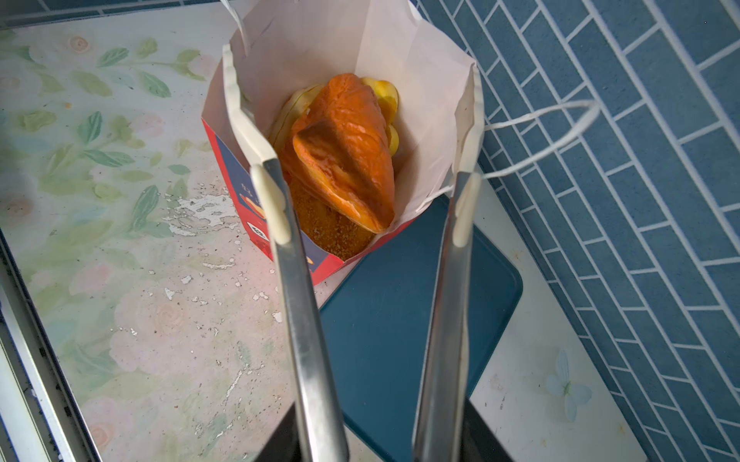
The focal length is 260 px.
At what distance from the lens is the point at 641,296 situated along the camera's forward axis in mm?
425

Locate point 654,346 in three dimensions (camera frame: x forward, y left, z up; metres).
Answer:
(0.441, -0.472, -0.165)

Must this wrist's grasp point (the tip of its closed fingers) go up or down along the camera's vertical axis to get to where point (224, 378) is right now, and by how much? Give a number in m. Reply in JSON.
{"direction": "down", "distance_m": 0.119}

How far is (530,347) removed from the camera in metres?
0.50

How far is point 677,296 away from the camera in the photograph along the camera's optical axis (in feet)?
1.27

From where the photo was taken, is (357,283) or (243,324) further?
(357,283)

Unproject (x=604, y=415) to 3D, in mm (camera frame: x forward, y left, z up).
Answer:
(514, -451, -320)

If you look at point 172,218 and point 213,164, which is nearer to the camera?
point 172,218

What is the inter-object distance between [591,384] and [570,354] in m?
0.07

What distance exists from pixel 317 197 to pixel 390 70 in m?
0.15

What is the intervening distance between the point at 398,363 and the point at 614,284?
39.5 centimetres

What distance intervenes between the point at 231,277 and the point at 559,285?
1.996 ft

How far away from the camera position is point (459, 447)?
0.206 feet

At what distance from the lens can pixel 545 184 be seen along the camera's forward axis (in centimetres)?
47.6

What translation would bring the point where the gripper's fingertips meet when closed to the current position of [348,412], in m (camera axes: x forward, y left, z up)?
(0.283, 0.039, -0.180)

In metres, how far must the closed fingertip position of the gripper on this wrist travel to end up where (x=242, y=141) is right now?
0.10

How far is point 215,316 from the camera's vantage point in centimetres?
36.0

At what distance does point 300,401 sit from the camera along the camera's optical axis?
0.06m

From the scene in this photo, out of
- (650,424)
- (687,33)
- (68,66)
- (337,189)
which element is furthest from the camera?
(650,424)

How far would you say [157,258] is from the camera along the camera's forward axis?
1.166 feet

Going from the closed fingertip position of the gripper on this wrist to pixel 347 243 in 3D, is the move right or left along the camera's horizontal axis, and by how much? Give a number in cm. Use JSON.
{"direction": "left", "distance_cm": 2.4}

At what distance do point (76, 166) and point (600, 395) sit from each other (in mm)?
952

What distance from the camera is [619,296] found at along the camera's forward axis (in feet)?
1.49

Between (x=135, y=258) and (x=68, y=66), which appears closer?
(x=135, y=258)

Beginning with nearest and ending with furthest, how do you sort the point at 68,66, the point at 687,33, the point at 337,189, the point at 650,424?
the point at 337,189, the point at 687,33, the point at 68,66, the point at 650,424

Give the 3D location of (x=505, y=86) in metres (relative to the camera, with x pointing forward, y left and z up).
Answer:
(0.461, -0.228, 0.258)
